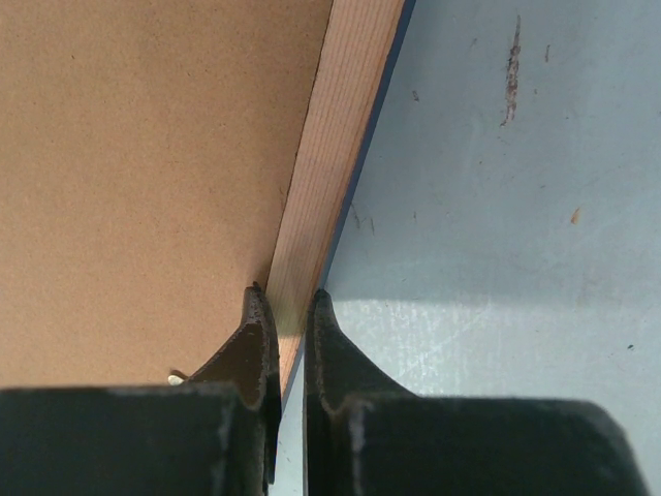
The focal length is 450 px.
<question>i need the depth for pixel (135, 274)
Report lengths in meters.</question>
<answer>0.169m</answer>
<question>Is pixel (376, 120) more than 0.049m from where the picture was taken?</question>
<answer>Yes</answer>
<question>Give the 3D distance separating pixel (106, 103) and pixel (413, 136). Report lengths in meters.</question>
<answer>0.096m</answer>
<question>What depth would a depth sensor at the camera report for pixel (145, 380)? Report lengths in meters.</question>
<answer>0.199m</answer>
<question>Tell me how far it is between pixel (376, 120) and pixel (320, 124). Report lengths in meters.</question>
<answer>0.017m</answer>
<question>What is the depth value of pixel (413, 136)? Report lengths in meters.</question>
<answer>0.122m</answer>
